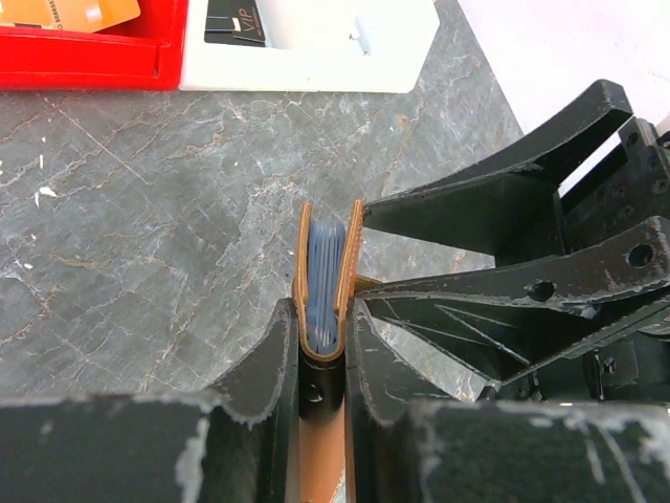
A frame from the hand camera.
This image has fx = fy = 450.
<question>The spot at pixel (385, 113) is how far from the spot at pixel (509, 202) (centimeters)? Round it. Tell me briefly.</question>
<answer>Roughly 27 cm in a straight line.</answer>
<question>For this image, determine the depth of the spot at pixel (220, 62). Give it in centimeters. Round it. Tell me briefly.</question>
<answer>29 cm from the camera.</answer>
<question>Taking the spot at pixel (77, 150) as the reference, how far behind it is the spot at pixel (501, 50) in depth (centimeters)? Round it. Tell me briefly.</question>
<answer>Around 38 cm deeper.</answer>
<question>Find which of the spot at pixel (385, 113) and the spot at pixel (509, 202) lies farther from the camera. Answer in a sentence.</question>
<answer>The spot at pixel (385, 113) is the farther one.</answer>
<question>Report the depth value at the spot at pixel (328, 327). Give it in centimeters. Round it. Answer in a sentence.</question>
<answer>It's 12 cm away.</answer>
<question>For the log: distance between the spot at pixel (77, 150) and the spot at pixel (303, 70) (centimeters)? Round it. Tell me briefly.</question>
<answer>About 16 cm apart.</answer>
